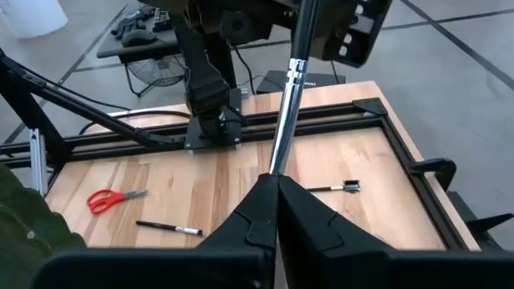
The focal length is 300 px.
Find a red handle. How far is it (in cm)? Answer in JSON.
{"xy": [98, 204], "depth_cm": 59.5}
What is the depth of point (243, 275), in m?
0.035
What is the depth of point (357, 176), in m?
0.562
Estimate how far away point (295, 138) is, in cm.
66.5
